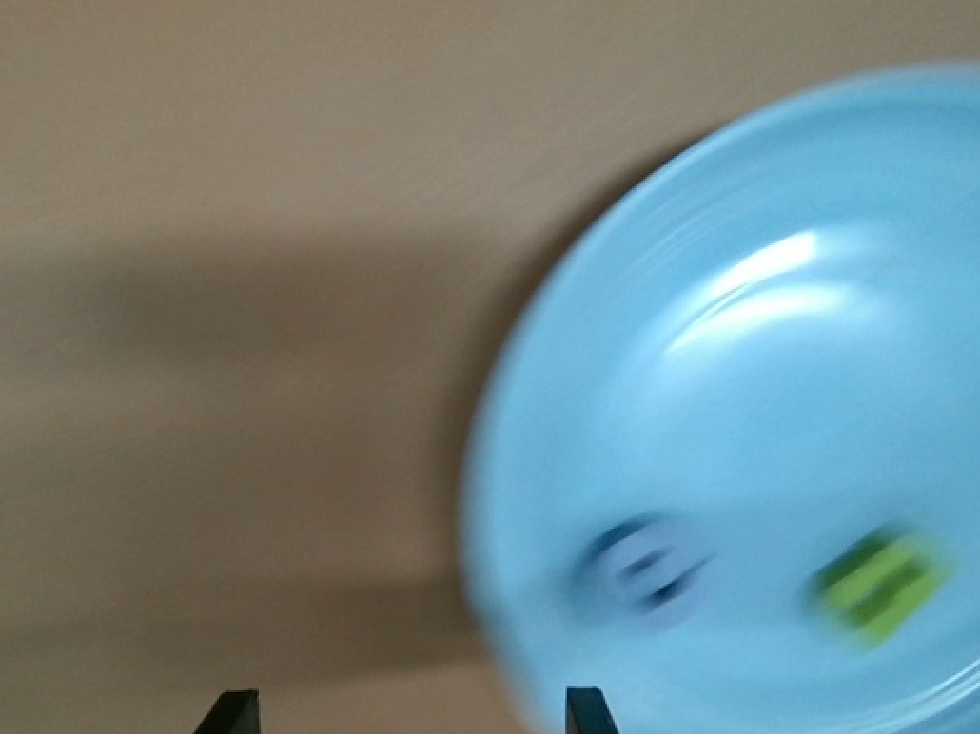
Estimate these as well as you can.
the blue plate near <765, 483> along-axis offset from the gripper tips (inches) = 1.5
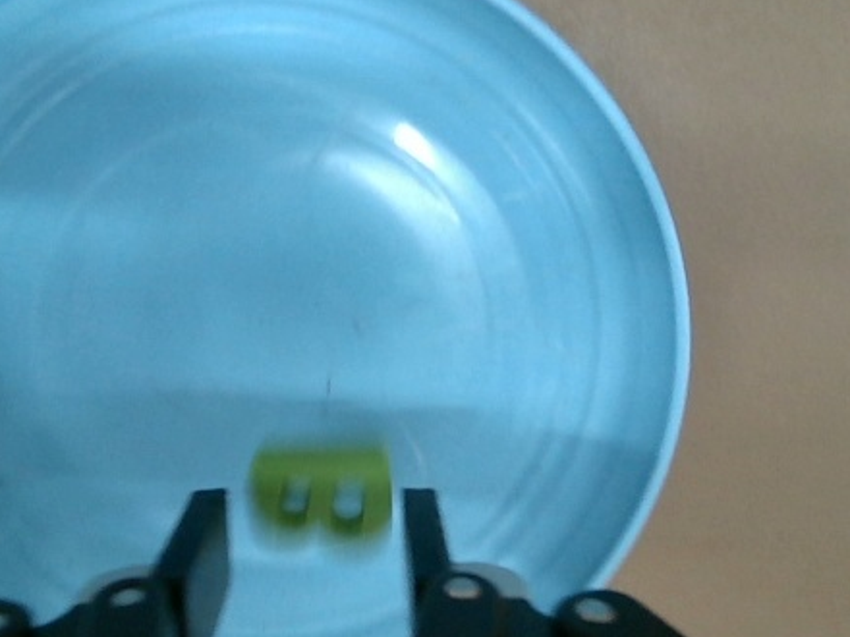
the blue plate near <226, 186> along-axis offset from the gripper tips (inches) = 0.8
